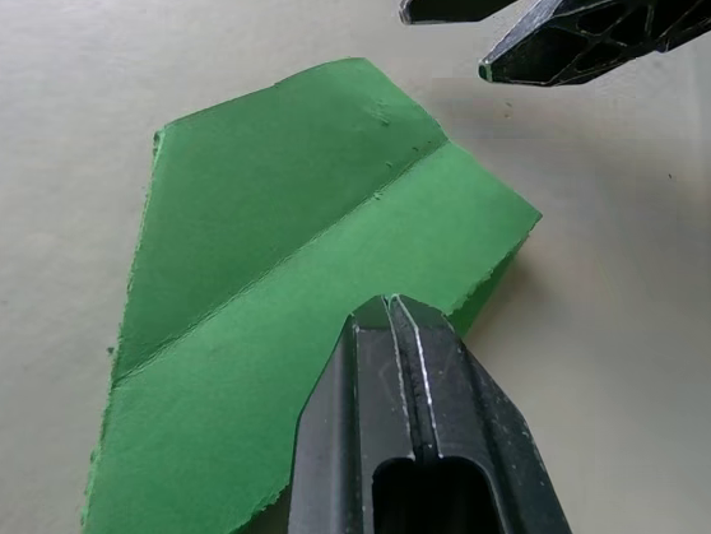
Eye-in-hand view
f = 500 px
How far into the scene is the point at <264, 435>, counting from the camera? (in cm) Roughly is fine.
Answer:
8cm
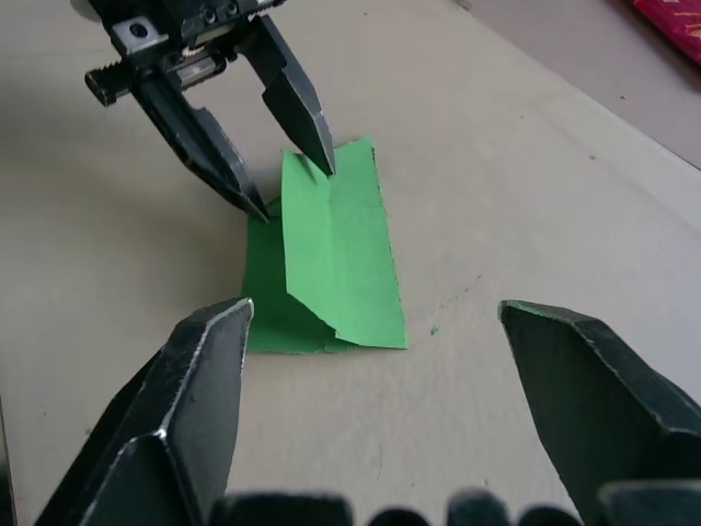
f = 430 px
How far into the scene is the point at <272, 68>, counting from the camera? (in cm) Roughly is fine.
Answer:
19cm
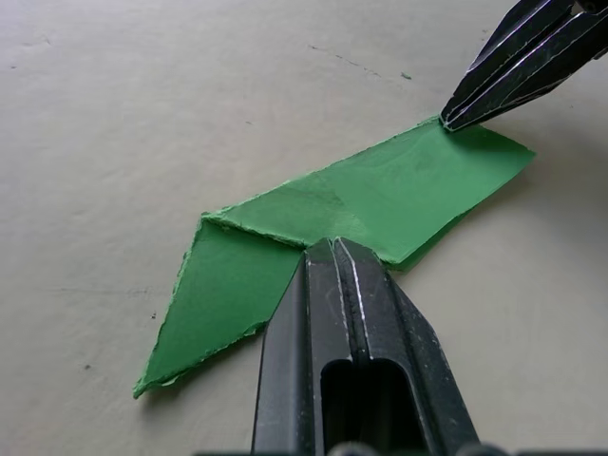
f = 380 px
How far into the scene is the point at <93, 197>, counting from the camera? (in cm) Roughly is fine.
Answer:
10cm
